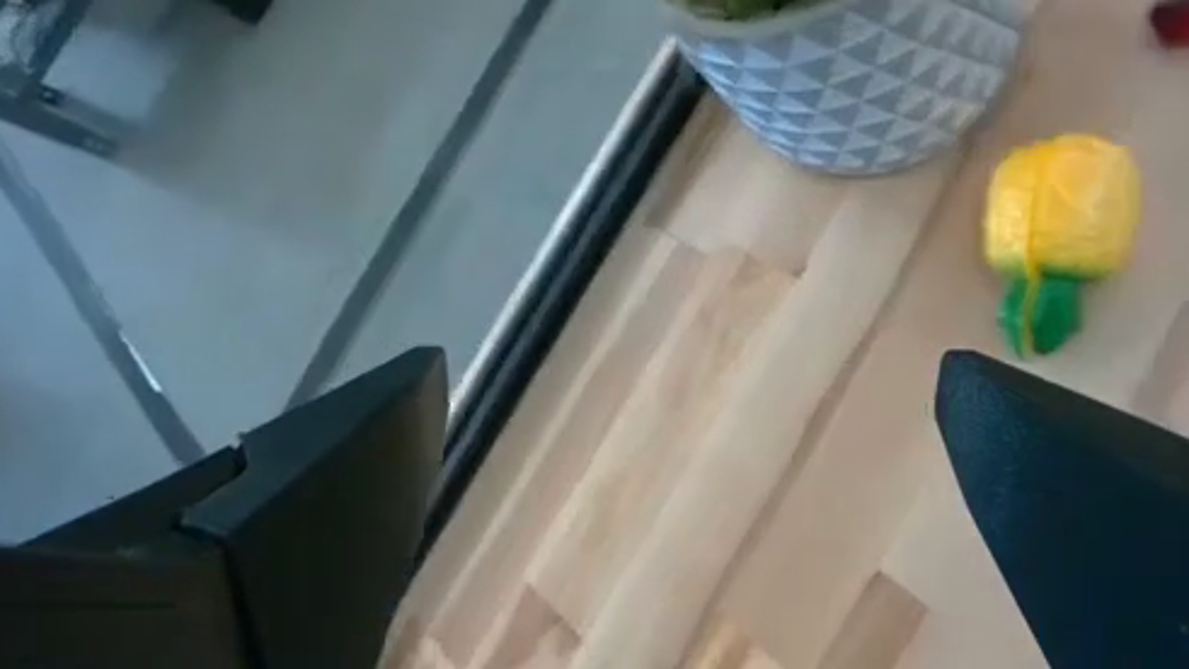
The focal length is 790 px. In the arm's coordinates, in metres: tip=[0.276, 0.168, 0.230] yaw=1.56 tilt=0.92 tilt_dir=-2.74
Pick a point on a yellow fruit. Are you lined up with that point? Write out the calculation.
Yellow fruit: pixel (1061, 219)
Going straight down, the gripper lands at: (942, 542)
Gap right in the image ≈ 0.063 m
Gap up in the image ≈ 0.097 m
Image right, in the arm's axes = (cos(yaw), sin(yaw)) = (cos(1.56), sin(1.56)) = (0.011, 1.000)
Image up, in the arm's axes = (-sin(yaw), cos(yaw)) = (-1.000, 0.011)
Move = gap right × image right + gap up × image up = 0.063 × (0.011, 1.000) + 0.097 × (-1.000, 0.011) = (-0.096, 0.064) m
Goal = tip + move = (0.276, 0.168) + (-0.096, 0.064) = (0.180, 0.232) m
Distance to move = √((-0.096)² + 0.064²) = 0.115 m
Lined up (within 0.02 m)? 0.115 ≥ 0.02, so no
